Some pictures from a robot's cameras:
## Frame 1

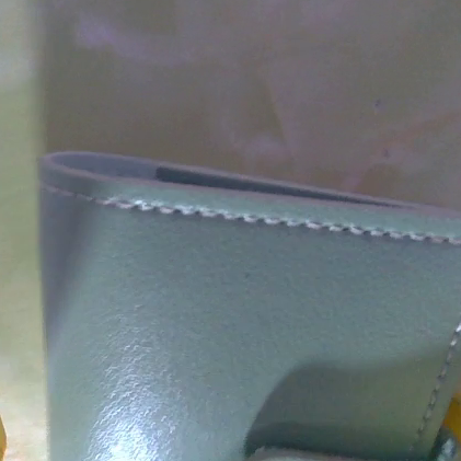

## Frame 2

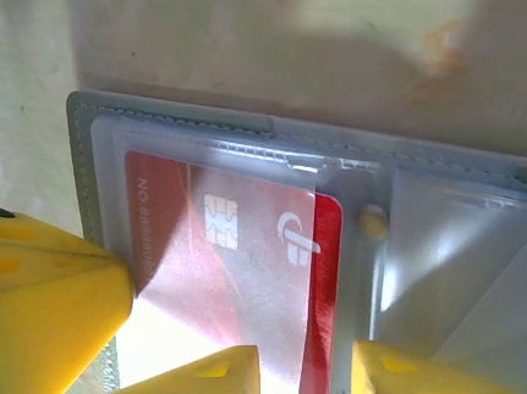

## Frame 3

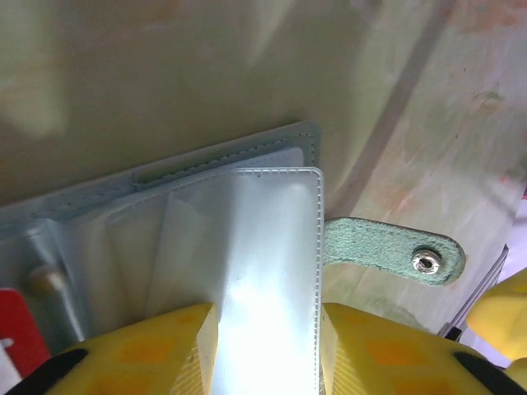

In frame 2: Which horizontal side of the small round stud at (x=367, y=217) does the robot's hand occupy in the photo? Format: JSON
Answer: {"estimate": "left"}
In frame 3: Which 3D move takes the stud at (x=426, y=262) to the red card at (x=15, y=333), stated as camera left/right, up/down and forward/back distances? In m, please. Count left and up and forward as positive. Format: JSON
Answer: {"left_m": 0.103, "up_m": -0.002, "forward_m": -0.056}
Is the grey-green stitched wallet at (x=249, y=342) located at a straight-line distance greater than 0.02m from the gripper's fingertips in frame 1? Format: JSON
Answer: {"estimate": true}
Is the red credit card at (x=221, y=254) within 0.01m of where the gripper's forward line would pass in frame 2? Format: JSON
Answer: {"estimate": false}
